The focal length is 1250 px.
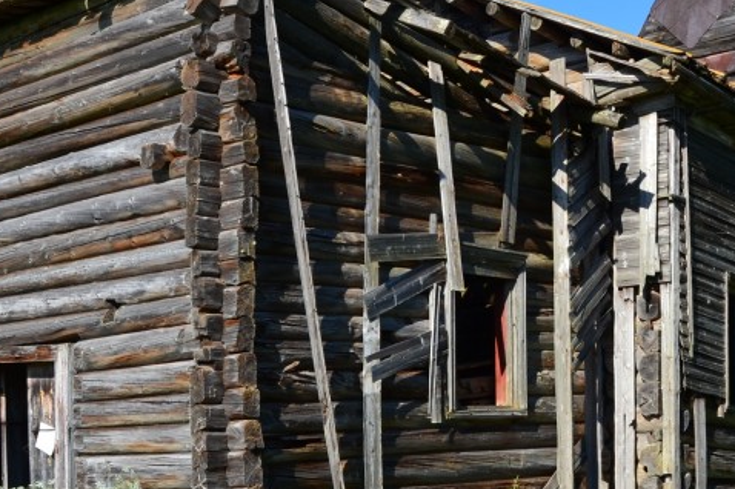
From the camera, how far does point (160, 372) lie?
32.8 ft

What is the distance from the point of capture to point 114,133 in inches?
427

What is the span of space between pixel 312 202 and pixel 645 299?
14.4ft

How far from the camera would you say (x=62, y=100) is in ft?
37.6

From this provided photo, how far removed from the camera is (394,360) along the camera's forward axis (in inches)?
405

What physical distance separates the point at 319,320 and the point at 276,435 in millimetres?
944

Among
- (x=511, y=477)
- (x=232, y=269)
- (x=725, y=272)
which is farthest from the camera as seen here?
(x=725, y=272)

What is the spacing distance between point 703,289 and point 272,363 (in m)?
5.82

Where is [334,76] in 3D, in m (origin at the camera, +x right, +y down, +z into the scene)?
(-0.27, -1.41, 10.51)

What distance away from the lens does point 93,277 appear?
1081cm

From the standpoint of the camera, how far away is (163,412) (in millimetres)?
9922

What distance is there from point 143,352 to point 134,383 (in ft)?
0.85

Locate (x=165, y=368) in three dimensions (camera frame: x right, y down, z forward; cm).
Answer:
(-155, 96, 996)

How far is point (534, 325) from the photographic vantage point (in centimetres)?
1190

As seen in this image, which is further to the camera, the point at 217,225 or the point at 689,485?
the point at 689,485

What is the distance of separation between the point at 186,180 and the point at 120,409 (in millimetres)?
1952

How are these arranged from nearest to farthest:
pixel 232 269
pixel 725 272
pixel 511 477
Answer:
pixel 232 269 → pixel 511 477 → pixel 725 272

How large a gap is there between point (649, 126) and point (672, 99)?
39 cm

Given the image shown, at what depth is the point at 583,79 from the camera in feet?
40.2

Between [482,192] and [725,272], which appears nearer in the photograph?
[482,192]

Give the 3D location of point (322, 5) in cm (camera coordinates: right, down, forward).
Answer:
(-36, -198, 1040)

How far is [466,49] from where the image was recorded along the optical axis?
36.8ft
